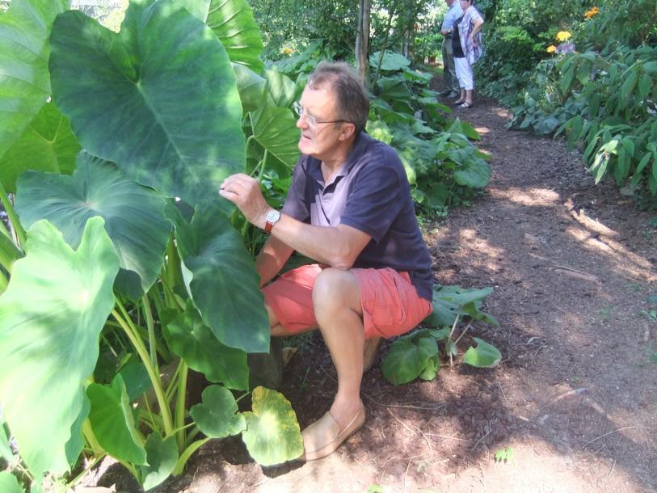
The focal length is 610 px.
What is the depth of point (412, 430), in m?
1.858
